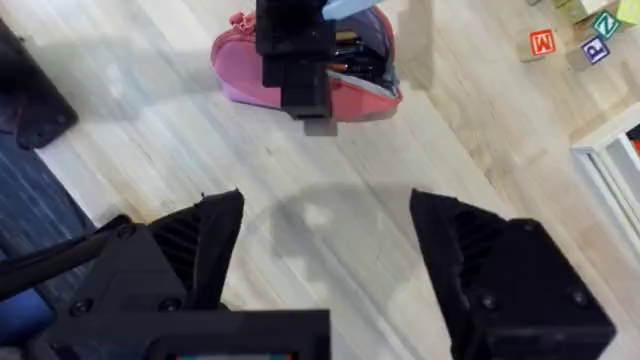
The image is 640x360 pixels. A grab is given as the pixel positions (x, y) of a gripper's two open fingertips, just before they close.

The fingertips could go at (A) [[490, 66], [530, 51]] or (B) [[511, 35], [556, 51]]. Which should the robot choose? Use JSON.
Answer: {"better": "B", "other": "finger_hits_object"}

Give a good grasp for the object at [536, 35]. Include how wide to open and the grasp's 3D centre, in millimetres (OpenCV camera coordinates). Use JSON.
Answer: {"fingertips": [[510, 27], [548, 73]], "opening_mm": 80, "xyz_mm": [270, -164, 481]}

